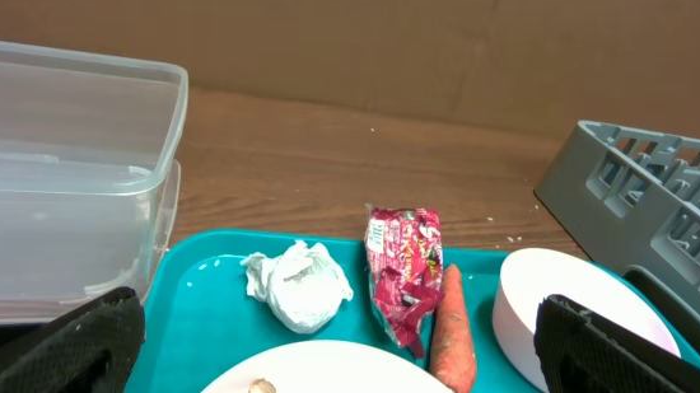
The left/right displacement of the white bowl at column 541, row 272 relative to the tool tip is seven inches to the right.
The forward distance from the fingertips along the gripper's pointing direction to the red crinkled snack wrapper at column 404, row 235 is eight inches.
The approach-axis offset between the TCP and the white tissue is six inches.
Counting only the direction the gripper points, the white bowl at column 541, row 272 is ahead of the jaw tips by eight inches.
I need to move sideways to line up with the white tissue, and the move is one inch to the left.
